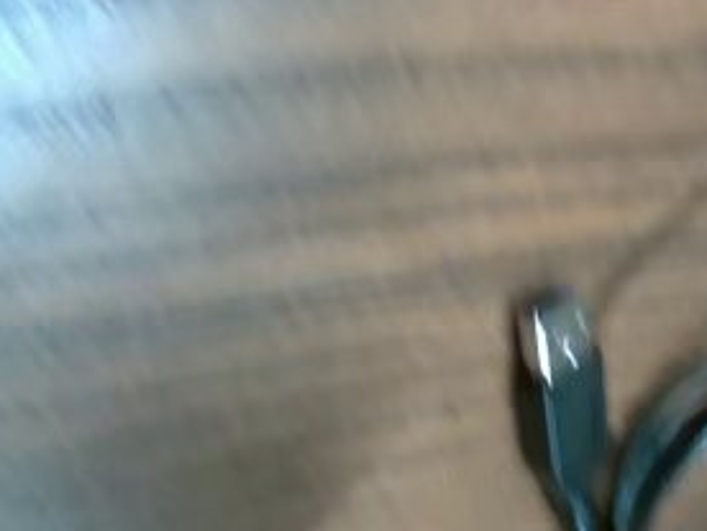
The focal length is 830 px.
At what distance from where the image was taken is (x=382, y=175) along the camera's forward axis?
0.401ft

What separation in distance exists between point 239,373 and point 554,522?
8.8cm

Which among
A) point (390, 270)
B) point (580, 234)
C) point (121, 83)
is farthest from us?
point (580, 234)

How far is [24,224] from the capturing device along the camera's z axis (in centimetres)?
9.2

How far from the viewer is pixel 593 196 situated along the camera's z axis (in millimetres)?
152

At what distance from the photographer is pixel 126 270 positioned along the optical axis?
0.101 metres

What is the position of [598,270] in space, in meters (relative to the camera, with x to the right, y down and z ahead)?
(0.045, 0.001, 0.159)

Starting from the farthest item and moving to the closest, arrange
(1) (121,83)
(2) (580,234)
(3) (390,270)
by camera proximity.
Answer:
(2) (580,234) → (3) (390,270) → (1) (121,83)

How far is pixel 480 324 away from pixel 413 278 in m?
0.019

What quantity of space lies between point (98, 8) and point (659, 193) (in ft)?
0.374

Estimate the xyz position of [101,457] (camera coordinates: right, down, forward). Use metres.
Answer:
(-0.033, 0.025, 0.105)

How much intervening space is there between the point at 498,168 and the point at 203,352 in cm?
5.7

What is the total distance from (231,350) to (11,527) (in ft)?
0.119

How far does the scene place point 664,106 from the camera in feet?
0.521

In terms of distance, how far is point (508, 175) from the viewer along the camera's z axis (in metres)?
0.138

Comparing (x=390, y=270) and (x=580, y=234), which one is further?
(x=580, y=234)

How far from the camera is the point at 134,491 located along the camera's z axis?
10.9 cm

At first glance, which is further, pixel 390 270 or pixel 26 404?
pixel 390 270

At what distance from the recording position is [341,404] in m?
0.128

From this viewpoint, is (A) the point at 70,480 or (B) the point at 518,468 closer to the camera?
(A) the point at 70,480

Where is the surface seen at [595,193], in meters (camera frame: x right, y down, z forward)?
(0.043, -0.013, 0.153)

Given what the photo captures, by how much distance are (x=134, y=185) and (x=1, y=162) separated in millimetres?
16

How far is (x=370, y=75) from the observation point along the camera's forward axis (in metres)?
0.117
